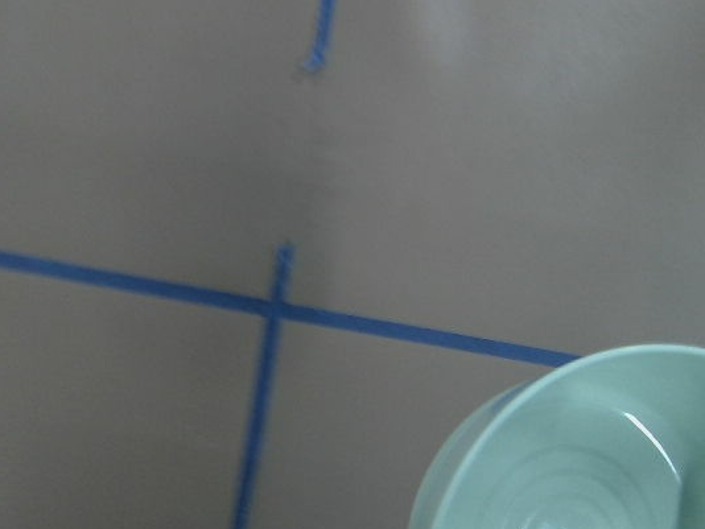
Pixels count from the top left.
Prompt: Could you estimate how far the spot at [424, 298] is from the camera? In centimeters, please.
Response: 37.8

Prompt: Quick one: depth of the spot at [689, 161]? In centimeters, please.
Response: 42.6

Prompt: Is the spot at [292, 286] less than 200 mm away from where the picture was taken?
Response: no

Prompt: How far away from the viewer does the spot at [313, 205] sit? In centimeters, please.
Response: 37.8

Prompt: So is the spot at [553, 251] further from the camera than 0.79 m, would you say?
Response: no

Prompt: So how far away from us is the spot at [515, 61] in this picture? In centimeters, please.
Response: 41.7

